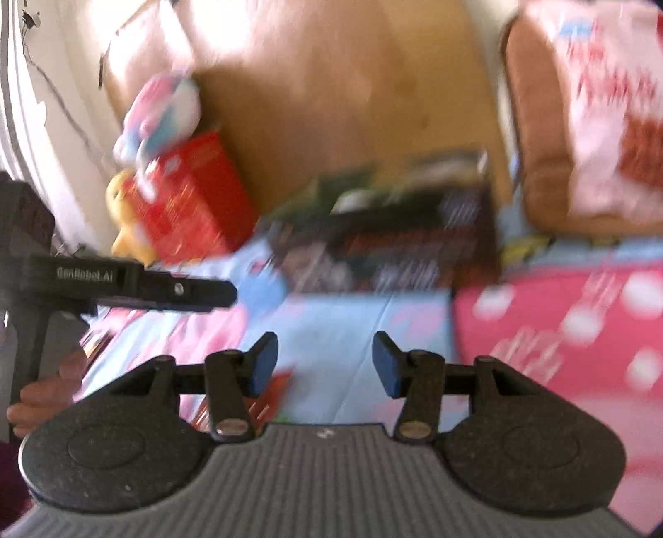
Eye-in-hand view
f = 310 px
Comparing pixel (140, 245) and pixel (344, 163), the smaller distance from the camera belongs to pixel (344, 163).
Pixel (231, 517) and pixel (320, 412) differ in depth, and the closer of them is pixel (231, 517).
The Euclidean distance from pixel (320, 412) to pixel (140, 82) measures 67.1 cm.
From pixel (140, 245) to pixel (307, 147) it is 41.4 cm.
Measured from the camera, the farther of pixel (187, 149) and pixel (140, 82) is pixel (140, 82).
